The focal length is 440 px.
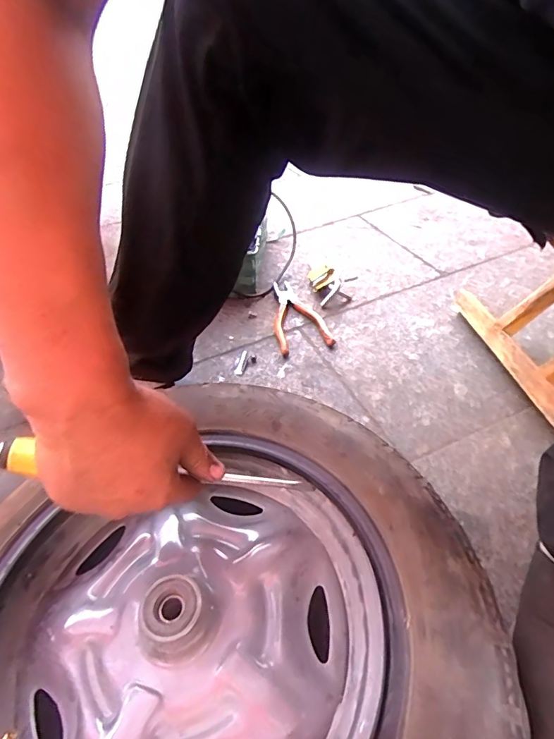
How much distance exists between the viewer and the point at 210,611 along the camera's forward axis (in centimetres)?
35.6

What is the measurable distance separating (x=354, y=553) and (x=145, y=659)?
0.184m

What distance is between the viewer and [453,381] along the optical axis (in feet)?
2.019

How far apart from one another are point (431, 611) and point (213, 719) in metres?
0.175

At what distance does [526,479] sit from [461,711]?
0.932 feet

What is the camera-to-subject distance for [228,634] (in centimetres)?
34.9

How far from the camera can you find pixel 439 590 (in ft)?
1.073

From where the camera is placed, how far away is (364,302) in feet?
2.528

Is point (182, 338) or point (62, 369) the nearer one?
point (62, 369)

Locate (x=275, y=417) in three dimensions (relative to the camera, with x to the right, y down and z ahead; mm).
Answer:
(-2, 47, 434)

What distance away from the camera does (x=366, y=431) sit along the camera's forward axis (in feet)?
1.403

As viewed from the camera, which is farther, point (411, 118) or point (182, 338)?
point (182, 338)

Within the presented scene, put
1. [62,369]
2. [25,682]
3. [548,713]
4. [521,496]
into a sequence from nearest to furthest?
[62,369] → [548,713] → [25,682] → [521,496]

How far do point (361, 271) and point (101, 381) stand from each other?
2.188 ft

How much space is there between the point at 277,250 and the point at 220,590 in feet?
2.364

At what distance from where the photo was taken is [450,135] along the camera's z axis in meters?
0.361

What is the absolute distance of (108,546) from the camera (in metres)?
0.430

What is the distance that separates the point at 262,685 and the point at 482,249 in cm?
82.7

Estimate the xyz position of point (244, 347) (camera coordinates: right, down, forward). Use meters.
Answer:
(-0.053, -0.035, 0.708)

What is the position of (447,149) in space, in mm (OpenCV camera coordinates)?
(144, -186, 370)

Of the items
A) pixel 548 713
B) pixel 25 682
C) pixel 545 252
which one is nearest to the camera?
pixel 548 713

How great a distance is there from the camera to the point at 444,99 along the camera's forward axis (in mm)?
349

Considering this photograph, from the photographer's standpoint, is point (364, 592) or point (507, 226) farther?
point (507, 226)
